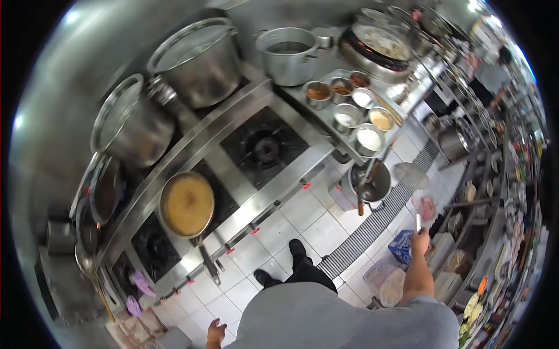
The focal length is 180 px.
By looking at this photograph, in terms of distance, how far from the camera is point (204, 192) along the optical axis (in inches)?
26.79

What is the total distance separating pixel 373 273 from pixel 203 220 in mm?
1349

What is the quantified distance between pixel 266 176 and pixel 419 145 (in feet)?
6.370

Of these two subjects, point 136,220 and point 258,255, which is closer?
point 136,220

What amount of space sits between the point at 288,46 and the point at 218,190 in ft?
2.593

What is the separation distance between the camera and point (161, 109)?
0.663 m

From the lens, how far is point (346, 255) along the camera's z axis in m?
1.430

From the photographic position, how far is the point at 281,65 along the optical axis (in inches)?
27.08

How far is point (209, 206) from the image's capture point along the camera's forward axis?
671 millimetres

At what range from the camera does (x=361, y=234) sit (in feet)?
4.759

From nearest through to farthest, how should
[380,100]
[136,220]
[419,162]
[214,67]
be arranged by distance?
[214,67]
[380,100]
[136,220]
[419,162]

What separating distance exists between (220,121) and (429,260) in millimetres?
1839

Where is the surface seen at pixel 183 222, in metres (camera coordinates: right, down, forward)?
(-0.431, 0.167, 0.687)

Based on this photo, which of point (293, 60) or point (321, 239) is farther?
point (321, 239)

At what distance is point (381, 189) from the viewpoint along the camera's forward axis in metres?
0.941

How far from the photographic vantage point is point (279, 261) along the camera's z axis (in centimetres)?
141.9

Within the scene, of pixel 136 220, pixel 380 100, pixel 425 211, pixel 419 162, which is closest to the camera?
pixel 380 100

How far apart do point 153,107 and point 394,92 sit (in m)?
1.360

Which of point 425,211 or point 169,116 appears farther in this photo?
point 425,211

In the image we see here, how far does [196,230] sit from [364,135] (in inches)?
31.33

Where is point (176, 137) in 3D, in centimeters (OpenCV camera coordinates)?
(-48.8, -21.8, 70.5)

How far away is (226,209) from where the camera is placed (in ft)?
2.460

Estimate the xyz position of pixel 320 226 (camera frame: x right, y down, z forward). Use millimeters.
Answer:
(326, 351, 1440)
